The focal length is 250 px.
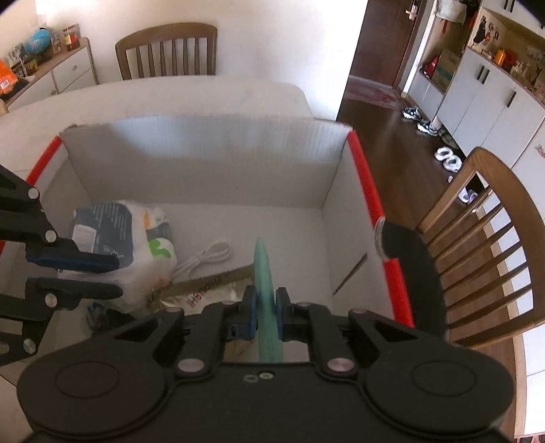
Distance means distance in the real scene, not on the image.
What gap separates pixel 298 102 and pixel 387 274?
39.1 centimetres

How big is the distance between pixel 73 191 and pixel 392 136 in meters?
2.123

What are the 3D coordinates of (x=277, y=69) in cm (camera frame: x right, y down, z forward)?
(4.6, -75.3, 99.6)

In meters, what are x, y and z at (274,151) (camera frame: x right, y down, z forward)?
(0.006, -0.071, 0.213)

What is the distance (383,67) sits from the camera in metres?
2.163

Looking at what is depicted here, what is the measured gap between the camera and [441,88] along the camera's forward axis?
163.4cm

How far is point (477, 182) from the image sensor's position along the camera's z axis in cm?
142.8

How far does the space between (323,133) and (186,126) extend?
0.114 metres

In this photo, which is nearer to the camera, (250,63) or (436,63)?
(250,63)

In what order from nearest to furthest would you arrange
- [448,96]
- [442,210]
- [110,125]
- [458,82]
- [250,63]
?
[110,125] → [442,210] → [250,63] → [458,82] → [448,96]

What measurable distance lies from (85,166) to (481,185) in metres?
2.195

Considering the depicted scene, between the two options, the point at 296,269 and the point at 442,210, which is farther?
the point at 442,210

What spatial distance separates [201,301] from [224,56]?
3.806 ft

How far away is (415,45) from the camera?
1.779m

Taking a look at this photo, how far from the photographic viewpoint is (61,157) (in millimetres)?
178

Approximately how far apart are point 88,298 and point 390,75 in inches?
125.20

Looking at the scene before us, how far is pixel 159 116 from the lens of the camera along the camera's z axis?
7.10 inches

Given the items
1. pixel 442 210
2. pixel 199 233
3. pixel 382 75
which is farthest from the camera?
pixel 382 75

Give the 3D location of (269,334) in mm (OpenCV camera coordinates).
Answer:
(1, 45, 108)

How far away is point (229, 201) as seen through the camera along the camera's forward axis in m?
0.266

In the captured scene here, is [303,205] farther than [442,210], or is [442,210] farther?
[442,210]

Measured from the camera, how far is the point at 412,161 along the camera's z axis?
5.332 feet

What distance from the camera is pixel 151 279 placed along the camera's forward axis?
0.501 ft
